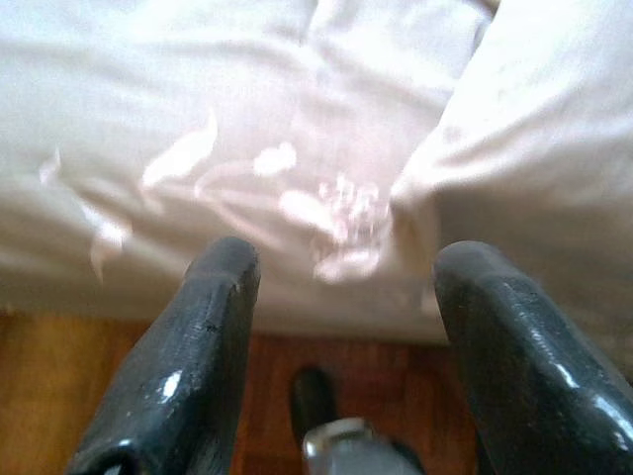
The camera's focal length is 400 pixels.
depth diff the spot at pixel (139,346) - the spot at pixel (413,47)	-23.3 cm.
